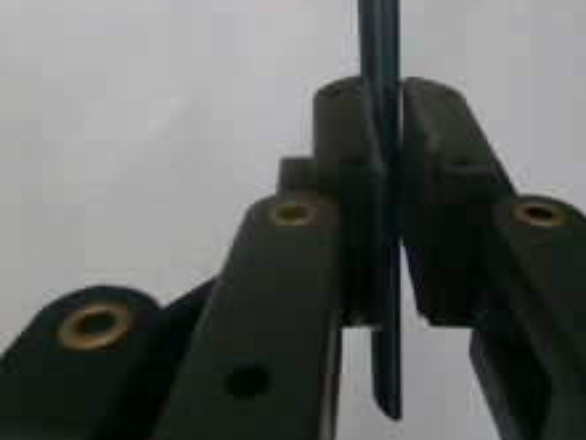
depth of the spot at pixel (306, 54) relative to the spot at pixel (417, 388), how much more
1.9 inches
The spot at pixel (460, 255) — depth?
3.5 inches
Estimate the camera's range to the spot at pixel (6, 247).
7.2 inches
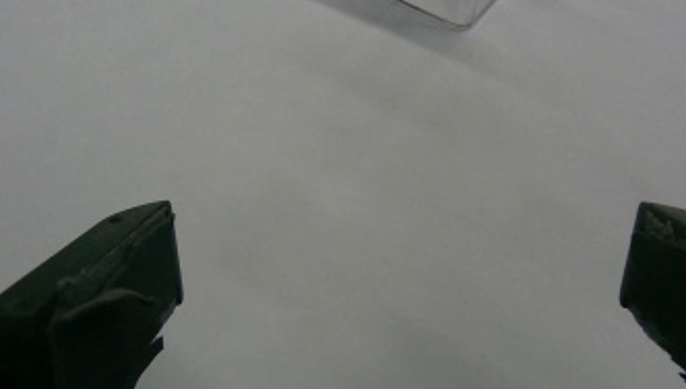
The spot at pixel (85, 251) — depth?
2.8 inches
Estimate the camera's range to the spot at pixel (327, 379).
6.2 inches
